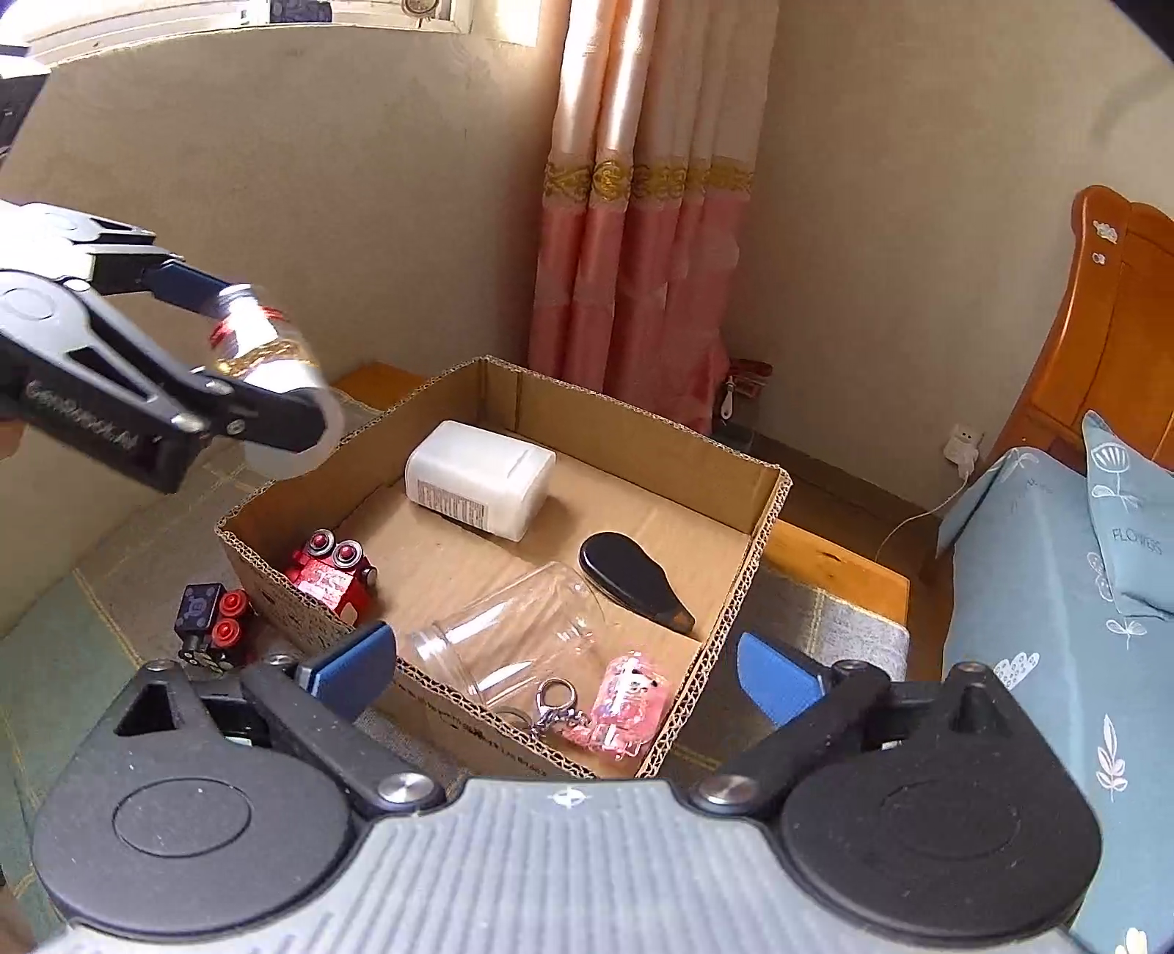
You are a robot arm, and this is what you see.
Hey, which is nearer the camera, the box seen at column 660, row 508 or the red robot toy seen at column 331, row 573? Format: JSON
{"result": "red robot toy"}

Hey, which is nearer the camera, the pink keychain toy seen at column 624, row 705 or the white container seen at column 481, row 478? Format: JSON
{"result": "pink keychain toy"}

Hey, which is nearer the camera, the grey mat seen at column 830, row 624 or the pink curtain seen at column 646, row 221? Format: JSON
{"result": "grey mat"}

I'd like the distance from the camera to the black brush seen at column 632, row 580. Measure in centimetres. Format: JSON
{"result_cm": 32.0}

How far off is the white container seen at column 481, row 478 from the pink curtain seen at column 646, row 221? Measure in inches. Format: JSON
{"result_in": 19.5}

